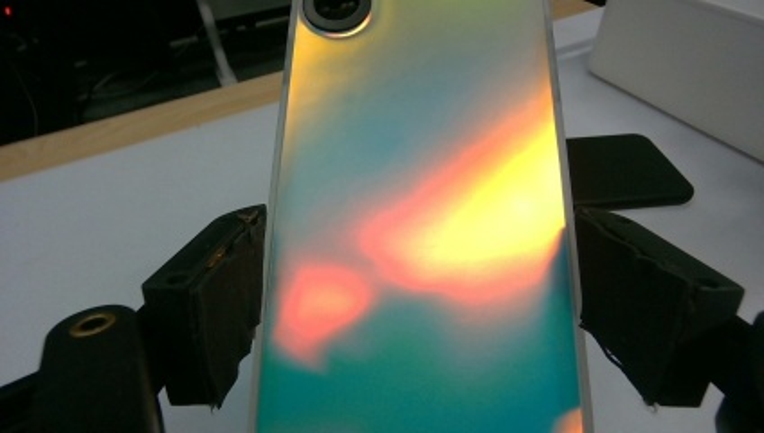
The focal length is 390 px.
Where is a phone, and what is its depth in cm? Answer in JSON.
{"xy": [420, 332], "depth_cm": 8.2}
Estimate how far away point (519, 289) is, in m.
0.083
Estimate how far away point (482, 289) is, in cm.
8.3
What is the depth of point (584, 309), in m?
0.085
